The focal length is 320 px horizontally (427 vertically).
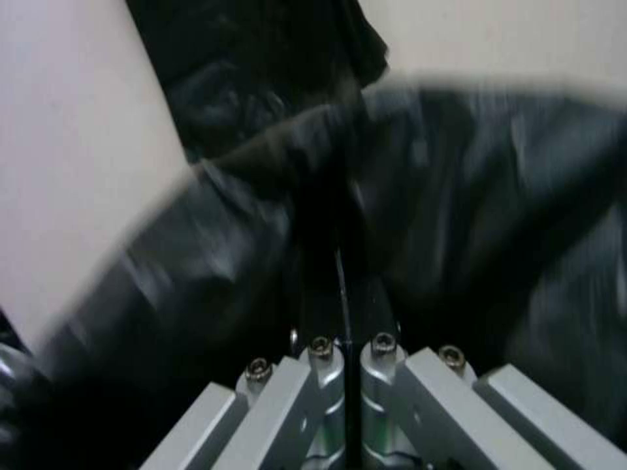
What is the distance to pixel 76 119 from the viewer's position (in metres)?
0.43

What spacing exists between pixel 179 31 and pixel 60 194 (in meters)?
0.28

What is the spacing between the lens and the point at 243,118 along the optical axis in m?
0.39

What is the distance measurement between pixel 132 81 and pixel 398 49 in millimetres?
329

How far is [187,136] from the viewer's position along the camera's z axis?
397 mm

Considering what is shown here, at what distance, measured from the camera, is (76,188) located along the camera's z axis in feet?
1.52

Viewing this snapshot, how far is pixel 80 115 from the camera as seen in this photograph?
0.42 metres

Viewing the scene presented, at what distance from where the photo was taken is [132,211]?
1.530 feet

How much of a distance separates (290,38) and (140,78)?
7.96 inches

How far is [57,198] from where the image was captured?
472mm

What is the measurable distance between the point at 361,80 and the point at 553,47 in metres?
0.26

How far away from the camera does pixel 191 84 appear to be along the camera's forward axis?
0.37 meters

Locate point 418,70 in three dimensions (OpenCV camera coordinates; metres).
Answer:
(0.122, -0.146, 0.369)

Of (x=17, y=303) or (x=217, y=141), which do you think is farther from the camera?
(x=17, y=303)

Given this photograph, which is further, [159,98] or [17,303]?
[17,303]

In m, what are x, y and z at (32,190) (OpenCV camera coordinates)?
(-0.419, -0.054, 0.472)

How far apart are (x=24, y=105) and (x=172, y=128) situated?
206 mm

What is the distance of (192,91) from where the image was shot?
0.37 m

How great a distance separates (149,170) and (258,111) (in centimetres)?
17.7

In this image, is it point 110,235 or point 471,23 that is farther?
point 110,235

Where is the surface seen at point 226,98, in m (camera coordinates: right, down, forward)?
(-0.102, -0.124, 0.377)
